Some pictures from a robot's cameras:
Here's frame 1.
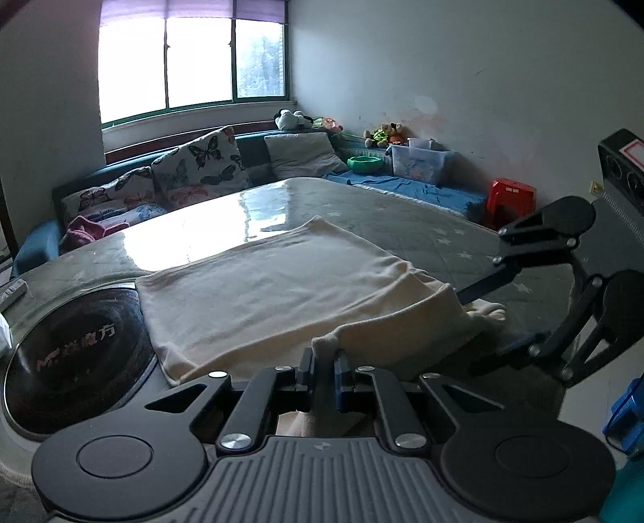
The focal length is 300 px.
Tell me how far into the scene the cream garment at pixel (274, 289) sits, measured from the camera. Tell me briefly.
Maybe 0.31 metres.

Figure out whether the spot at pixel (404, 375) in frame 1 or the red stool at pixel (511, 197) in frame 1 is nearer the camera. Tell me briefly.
The spot at pixel (404, 375) in frame 1 is nearer.

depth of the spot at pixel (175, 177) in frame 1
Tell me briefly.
Maybe 1.62 metres.

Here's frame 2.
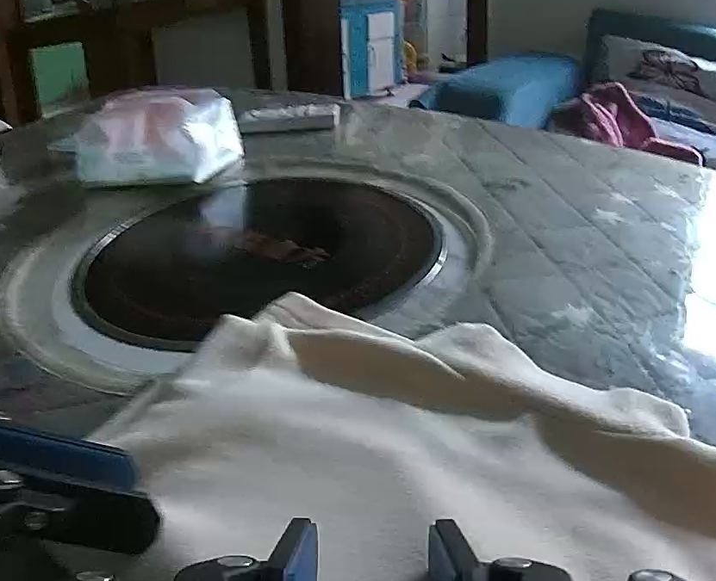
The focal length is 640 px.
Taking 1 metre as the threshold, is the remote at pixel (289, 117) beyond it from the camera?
No.

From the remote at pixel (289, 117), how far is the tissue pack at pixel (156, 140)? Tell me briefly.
Best guess: 0.18 metres.

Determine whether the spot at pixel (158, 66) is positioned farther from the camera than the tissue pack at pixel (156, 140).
Yes.

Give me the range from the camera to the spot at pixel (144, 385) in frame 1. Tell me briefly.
0.21 metres or so.

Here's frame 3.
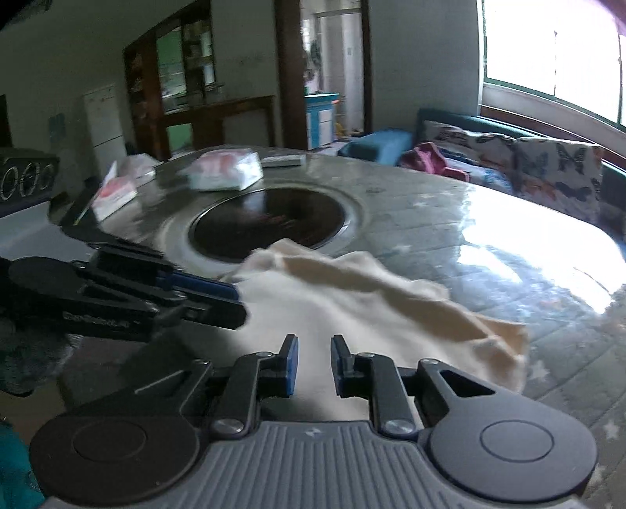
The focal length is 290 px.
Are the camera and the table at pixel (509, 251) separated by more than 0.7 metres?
No.

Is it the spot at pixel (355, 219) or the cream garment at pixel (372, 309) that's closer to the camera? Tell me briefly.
The cream garment at pixel (372, 309) sits closer.

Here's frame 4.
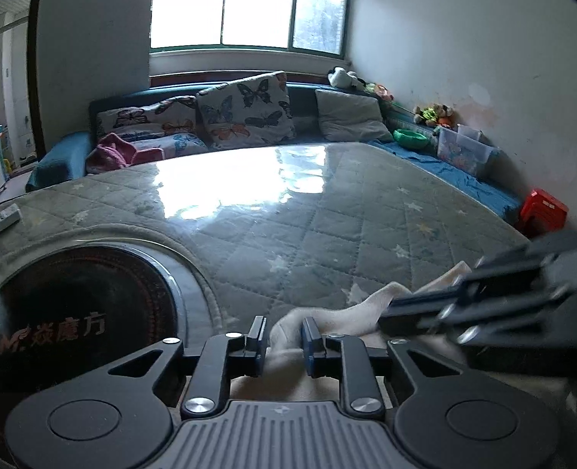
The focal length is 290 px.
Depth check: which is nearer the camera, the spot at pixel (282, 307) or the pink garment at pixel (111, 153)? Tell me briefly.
It's the spot at pixel (282, 307).

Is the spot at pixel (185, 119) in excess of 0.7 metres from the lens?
Yes.

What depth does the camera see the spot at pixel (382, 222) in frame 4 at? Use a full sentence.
The camera is 0.33 metres from the spot at pixel (382, 222) in frame 4.

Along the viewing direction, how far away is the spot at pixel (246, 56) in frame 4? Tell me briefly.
Estimated at 2.22 metres.

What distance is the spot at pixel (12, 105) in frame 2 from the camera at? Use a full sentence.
The spot at pixel (12, 105) in frame 2 sits about 3.22 metres away.

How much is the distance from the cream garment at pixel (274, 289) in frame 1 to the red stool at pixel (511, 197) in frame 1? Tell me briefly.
Around 1.76 metres, point to point.

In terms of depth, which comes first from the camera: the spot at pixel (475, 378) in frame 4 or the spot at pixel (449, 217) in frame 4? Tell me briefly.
The spot at pixel (475, 378) in frame 4 is closer.

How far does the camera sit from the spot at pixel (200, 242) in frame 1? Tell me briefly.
Somewhere near 0.43 metres.

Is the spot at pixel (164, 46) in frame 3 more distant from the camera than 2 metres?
Yes.

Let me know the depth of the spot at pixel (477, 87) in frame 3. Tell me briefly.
I'd estimate 1.41 metres.

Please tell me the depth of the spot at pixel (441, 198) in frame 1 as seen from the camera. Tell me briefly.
That's 1.67 metres.

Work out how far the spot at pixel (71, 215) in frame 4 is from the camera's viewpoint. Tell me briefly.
About 0.30 metres.

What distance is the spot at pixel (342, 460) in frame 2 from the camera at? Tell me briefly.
I'd estimate 0.21 metres.

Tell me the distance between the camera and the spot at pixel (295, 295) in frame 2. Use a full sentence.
The spot at pixel (295, 295) in frame 2 sits about 0.32 metres away.

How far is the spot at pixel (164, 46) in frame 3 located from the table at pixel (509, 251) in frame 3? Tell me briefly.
Roughly 4.75 metres.

